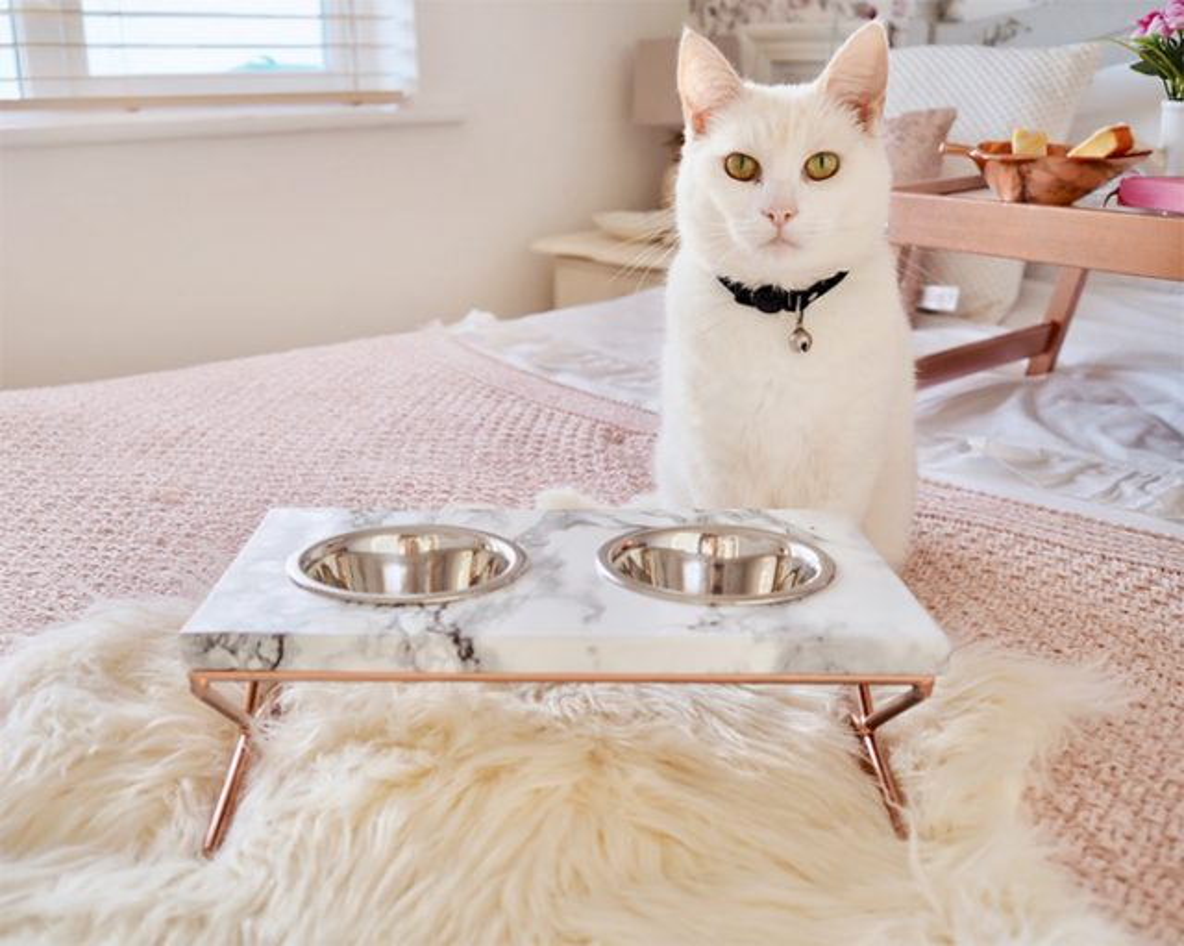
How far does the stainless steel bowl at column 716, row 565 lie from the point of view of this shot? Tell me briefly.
Approximately 94.4 cm.
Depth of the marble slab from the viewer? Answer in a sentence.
I'd estimate 85.6 cm.
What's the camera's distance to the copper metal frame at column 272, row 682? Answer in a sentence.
That's 95.2 cm.
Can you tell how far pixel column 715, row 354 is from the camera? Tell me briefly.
Around 106.4 cm.
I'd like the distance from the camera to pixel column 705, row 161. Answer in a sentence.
It's roughly 104.8 cm from the lens.
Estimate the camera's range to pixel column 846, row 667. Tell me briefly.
Roughly 83.4 cm from the viewpoint.
